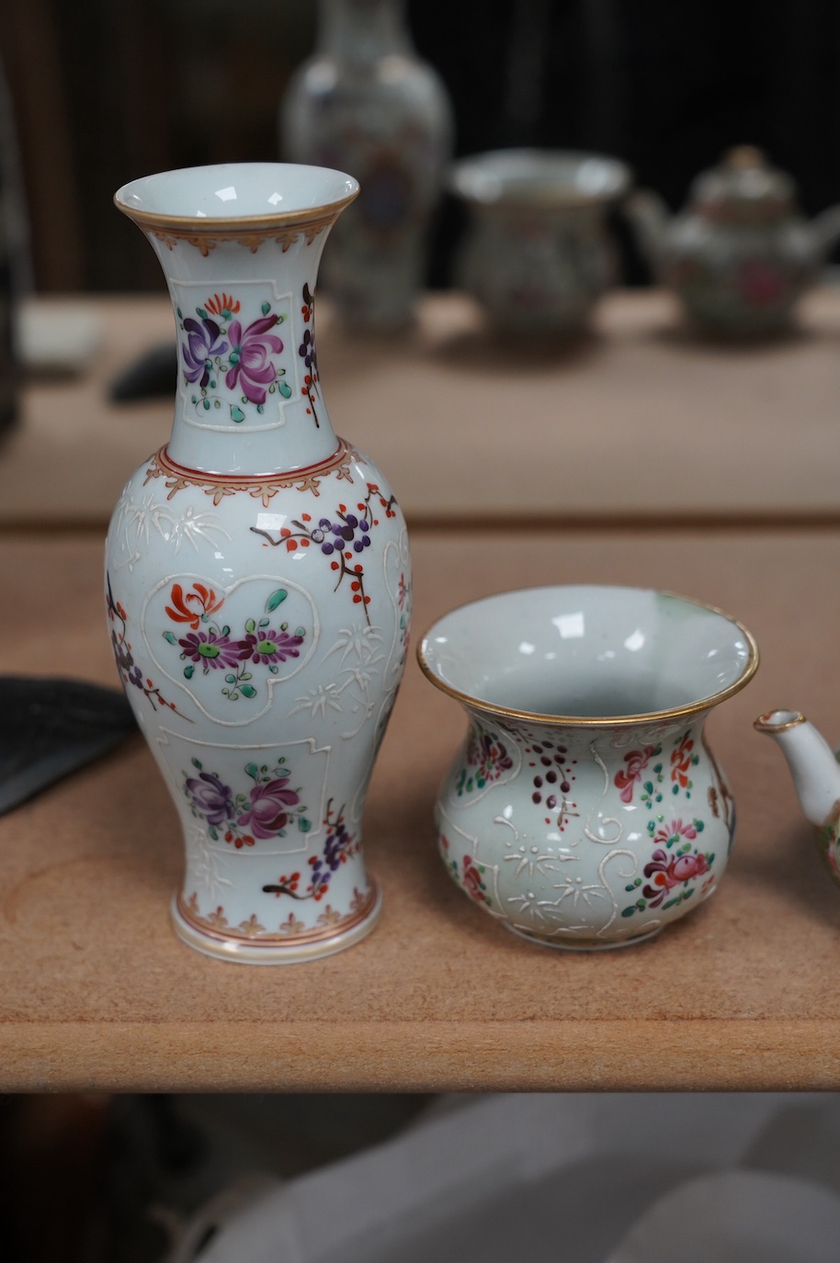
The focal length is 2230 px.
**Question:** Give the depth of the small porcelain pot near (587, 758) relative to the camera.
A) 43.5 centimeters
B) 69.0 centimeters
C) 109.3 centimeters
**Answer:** B

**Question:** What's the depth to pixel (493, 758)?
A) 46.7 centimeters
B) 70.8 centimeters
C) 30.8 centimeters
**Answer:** B

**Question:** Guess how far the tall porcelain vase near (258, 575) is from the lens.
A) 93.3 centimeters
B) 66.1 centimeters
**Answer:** B

